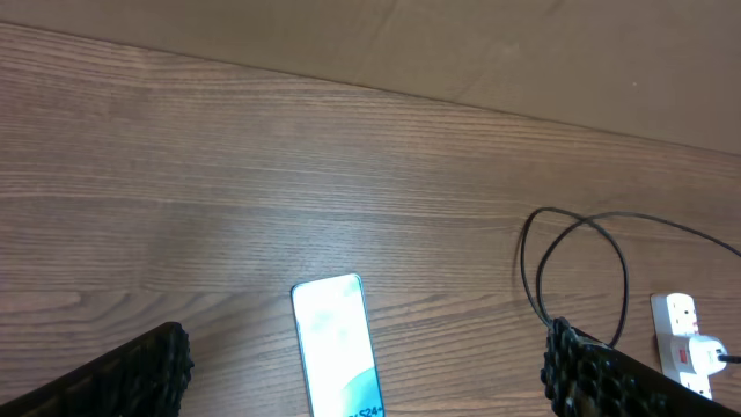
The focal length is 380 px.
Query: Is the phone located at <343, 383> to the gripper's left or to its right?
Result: left
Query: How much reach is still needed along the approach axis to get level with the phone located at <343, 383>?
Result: 19.8 centimetres
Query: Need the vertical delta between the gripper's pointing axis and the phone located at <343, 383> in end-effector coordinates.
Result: 26.1 centimetres down
